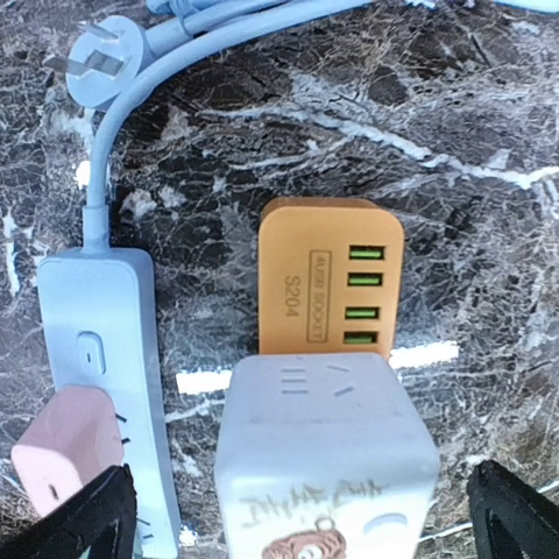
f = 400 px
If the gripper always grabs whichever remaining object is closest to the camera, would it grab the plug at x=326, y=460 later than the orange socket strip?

no

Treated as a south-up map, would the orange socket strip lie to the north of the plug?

no

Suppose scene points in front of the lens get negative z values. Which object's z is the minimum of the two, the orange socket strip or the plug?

the orange socket strip

